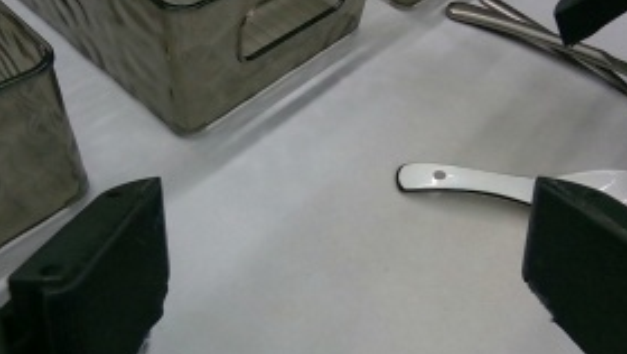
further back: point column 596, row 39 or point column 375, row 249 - point column 596, row 39
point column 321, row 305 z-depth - 20.2cm
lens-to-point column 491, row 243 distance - 23.5cm
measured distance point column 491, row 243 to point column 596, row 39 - 22.1cm
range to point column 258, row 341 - 18.9cm
